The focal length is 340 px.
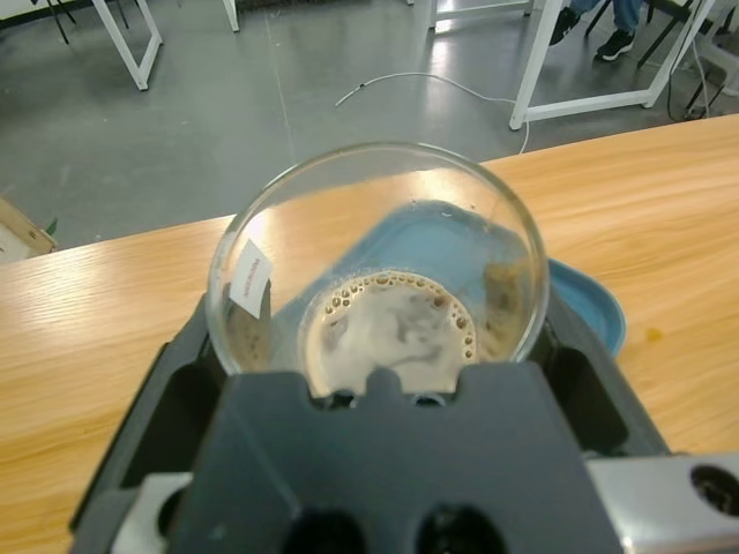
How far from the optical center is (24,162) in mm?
1539

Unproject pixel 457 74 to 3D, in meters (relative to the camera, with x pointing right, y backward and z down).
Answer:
(0.433, -1.841, -1.210)

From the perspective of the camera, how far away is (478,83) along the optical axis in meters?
1.777

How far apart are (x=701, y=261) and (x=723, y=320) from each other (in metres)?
0.048

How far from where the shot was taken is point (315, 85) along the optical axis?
181.8cm

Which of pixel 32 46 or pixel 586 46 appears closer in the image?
pixel 586 46

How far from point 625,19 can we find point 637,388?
2501mm

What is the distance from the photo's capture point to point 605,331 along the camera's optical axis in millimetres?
206

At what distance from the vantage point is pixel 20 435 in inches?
7.45

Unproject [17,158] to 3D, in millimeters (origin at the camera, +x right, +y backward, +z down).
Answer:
(-1704, -1557, -666)

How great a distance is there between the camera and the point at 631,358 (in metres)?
0.202

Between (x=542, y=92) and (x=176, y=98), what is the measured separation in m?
1.868

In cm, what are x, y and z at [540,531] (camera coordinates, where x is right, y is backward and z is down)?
(1.8, -3.8, 2.6)

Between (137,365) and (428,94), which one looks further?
(428,94)

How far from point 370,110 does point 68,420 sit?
179.3 centimetres

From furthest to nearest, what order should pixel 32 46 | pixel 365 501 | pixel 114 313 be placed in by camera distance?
pixel 32 46
pixel 114 313
pixel 365 501

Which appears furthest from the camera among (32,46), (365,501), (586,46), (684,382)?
(32,46)

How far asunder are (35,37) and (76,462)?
13.060 ft

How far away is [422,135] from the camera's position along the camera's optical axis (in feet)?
5.090

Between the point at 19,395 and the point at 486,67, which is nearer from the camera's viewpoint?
the point at 19,395

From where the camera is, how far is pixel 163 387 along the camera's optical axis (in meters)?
0.073

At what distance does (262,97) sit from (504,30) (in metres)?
1.572

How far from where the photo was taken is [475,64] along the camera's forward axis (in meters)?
1.900
